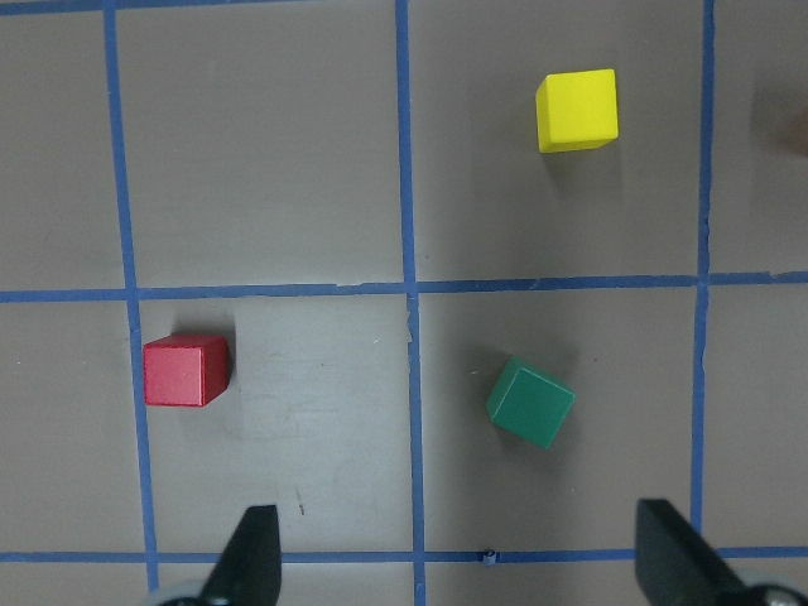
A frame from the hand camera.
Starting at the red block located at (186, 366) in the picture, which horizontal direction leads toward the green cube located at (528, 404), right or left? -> Right.
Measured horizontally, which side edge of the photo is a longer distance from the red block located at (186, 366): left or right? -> Right.
